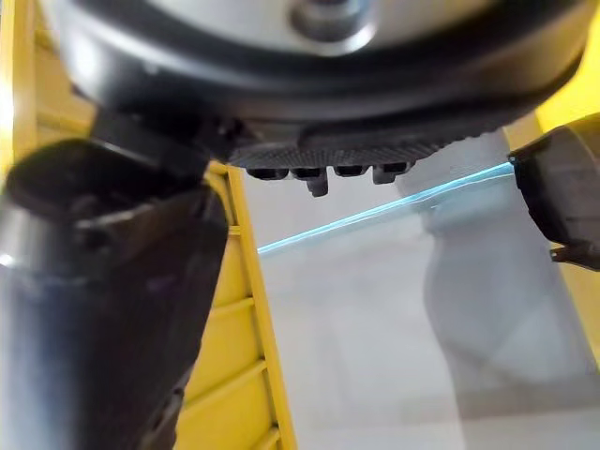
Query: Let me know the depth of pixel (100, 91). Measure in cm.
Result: 5
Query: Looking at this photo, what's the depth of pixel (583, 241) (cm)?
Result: 22
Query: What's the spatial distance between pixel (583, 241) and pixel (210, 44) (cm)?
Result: 30
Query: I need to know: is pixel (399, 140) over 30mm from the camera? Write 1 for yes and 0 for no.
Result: 1
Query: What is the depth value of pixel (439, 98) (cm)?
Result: 5
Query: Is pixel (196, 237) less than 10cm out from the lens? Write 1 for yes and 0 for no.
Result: 1
